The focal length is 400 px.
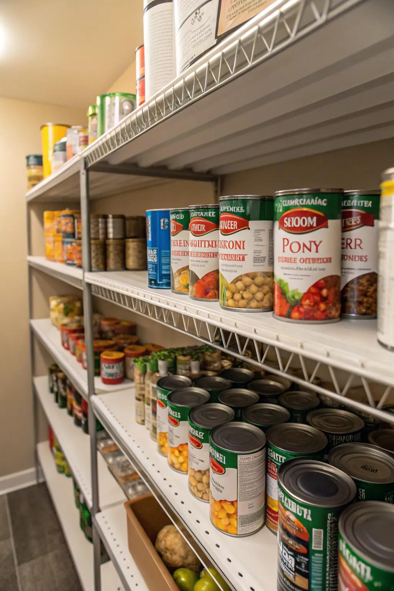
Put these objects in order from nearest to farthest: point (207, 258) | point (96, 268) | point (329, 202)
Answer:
point (329, 202) → point (207, 258) → point (96, 268)

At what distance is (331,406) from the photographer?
0.85 m

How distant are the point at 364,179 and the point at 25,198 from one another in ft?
7.93

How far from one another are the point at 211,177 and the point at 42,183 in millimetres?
1079

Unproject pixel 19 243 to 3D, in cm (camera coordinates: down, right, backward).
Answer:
(-35, -122, -274)

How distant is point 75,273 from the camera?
5.20 ft

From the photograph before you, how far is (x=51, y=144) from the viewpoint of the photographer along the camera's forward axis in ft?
7.23

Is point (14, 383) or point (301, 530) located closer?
point (301, 530)

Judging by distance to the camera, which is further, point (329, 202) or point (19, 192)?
point (19, 192)

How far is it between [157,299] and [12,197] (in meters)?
2.22

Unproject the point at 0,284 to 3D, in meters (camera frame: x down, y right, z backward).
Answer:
(-0.08, -1.32, -2.70)

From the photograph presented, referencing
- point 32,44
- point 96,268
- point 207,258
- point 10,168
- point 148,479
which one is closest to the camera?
point 207,258

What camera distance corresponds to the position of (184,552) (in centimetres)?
110

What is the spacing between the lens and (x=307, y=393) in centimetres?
92

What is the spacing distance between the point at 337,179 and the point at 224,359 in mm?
638

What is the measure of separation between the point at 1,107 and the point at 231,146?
216cm

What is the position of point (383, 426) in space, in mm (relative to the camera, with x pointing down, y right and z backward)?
(263, 376, -808)

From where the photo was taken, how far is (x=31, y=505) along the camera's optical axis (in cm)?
263

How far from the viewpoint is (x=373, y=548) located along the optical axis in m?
0.47

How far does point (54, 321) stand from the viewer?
265 cm

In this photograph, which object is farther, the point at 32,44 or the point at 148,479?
the point at 32,44

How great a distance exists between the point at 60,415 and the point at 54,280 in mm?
984

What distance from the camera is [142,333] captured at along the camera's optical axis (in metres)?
2.12
